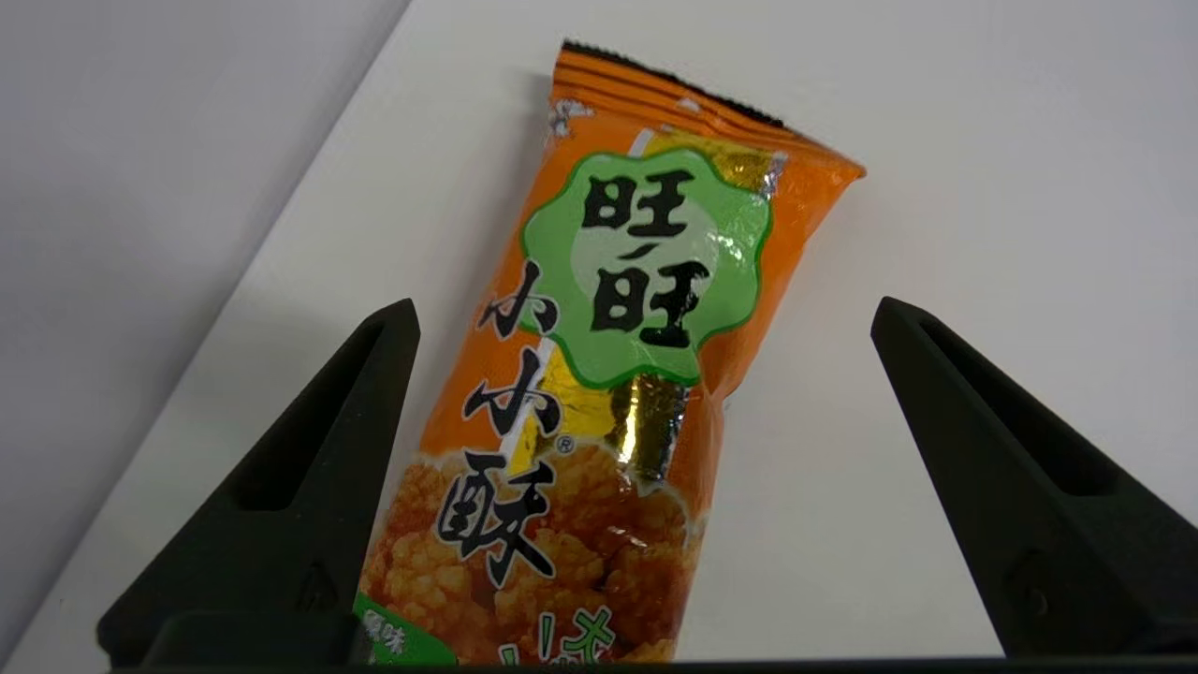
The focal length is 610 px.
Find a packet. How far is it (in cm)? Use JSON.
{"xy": [534, 555], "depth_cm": 14.1}
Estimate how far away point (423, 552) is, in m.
0.149
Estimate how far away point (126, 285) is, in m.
0.187
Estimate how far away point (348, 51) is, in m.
0.233
